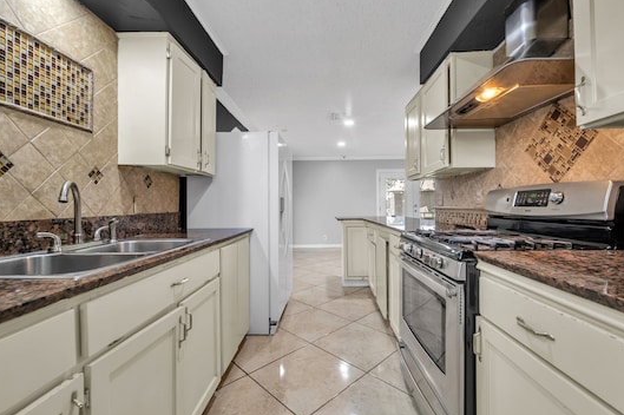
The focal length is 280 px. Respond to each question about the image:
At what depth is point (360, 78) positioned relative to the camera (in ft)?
9.27

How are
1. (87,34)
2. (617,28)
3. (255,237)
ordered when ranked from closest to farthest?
(617,28) < (87,34) < (255,237)

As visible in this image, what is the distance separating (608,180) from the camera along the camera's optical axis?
3.40ft

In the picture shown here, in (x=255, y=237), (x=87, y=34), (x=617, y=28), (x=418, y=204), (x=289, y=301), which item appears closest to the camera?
(x=617, y=28)

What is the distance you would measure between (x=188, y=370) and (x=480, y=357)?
1.21m

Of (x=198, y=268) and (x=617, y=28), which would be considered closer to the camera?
(x=617, y=28)

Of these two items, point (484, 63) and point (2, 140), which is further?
point (484, 63)

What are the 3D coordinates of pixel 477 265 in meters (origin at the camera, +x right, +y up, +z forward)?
(0.62, -0.22, 1.02)

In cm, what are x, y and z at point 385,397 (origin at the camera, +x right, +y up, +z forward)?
(43, -110, 159)

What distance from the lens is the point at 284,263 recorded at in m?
2.84

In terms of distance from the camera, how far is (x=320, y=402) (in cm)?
156

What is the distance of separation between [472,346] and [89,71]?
2276mm

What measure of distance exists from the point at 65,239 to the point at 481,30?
2.55 metres

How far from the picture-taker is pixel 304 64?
2.57 m

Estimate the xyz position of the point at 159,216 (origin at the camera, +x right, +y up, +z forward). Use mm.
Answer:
(-1162, -68, 2209)

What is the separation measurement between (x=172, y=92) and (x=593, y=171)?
2329 millimetres

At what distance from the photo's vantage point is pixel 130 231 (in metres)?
1.86

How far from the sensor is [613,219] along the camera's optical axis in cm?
101

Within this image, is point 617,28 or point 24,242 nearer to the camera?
point 617,28

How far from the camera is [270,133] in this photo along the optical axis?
248 cm

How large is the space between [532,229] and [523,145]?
22.9 inches

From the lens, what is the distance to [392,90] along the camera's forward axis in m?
3.09

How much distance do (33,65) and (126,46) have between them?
0.64 meters
